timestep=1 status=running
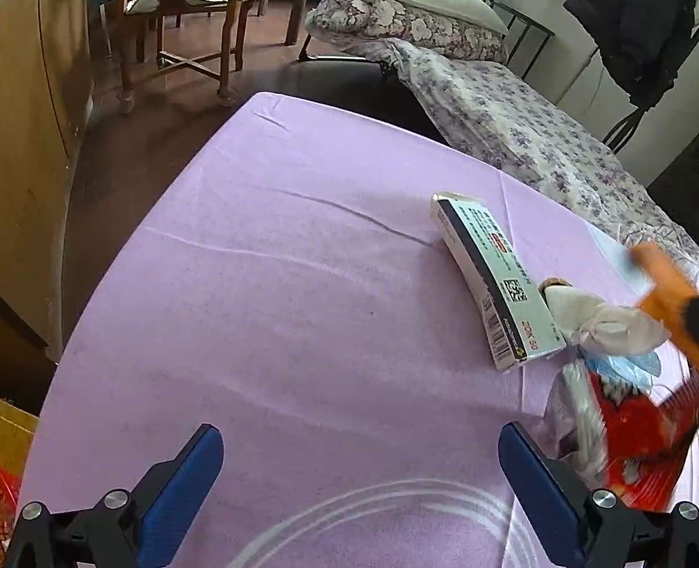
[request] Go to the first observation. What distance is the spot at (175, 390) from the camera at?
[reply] About 12.5 cm from the camera.
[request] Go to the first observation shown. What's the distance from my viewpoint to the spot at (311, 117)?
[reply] Somewhere near 25.6 cm.
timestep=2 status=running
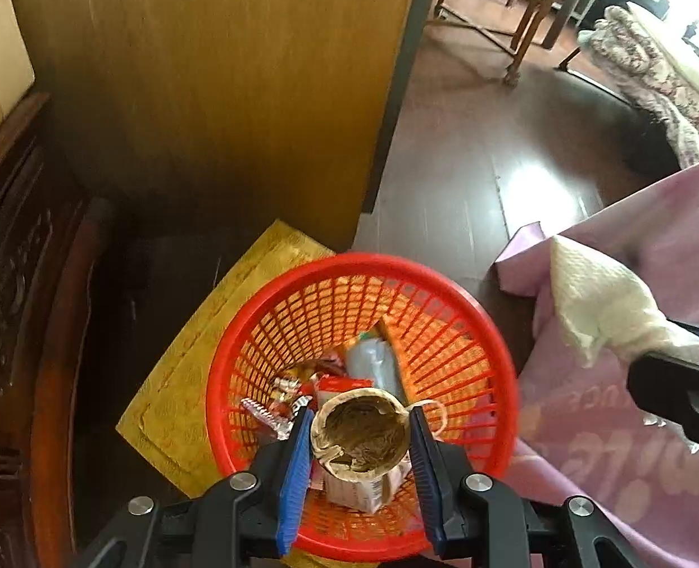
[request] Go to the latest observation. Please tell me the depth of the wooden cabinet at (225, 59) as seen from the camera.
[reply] About 30.9 cm from the camera.
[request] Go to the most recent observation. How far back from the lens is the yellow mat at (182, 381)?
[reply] Close to 37.5 cm.
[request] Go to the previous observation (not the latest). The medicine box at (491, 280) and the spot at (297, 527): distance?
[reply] About 14.6 cm.
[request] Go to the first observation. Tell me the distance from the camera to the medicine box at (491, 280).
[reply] Around 16.7 cm.
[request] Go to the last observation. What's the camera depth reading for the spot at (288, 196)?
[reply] It's 53.7 cm away.
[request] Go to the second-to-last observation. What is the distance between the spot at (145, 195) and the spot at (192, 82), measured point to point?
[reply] My estimate is 76.3 cm.
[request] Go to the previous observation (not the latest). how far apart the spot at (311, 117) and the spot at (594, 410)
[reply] Best guess: 27.2 cm.
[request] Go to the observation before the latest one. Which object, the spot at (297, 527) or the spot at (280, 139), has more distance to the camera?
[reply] I think the spot at (280, 139).
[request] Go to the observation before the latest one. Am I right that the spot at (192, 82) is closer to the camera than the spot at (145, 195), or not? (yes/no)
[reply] no
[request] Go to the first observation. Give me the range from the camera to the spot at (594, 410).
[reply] Estimated at 11.4 cm.
